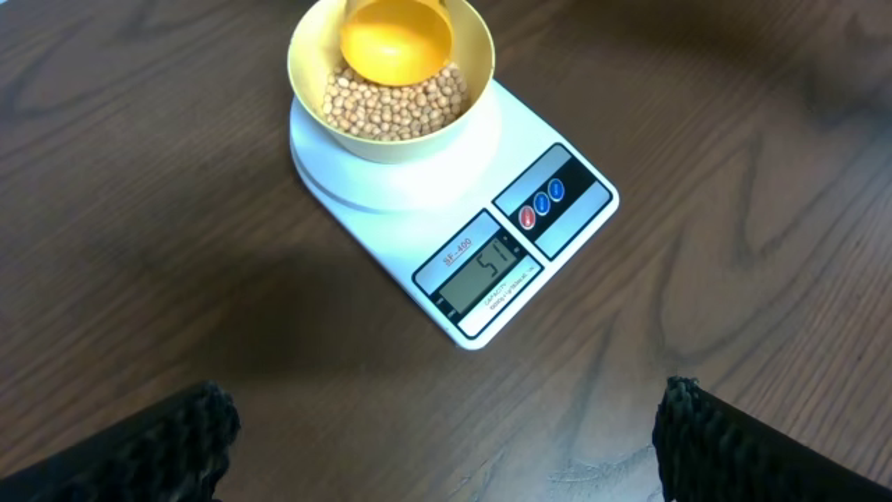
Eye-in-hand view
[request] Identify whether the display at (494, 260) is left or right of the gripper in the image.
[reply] Right
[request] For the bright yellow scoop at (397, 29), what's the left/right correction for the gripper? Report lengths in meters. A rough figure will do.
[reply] 0.03 meters left
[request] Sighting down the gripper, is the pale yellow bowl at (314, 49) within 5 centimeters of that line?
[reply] Nope
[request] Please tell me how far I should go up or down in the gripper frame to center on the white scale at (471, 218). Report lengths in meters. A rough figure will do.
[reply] 0.04 meters down
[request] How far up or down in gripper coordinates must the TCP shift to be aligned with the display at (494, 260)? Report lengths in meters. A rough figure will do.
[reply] 0.06 meters down
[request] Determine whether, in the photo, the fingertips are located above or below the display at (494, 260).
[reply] Below
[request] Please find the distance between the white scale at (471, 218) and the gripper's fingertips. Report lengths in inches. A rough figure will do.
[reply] 8 inches
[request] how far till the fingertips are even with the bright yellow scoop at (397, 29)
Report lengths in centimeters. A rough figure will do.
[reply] 22 centimeters
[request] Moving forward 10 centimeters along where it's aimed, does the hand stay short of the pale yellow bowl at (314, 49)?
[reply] Yep
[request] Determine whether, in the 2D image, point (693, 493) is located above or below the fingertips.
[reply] Below
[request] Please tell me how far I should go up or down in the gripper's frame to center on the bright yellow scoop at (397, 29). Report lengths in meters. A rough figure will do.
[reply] 0.07 meters up
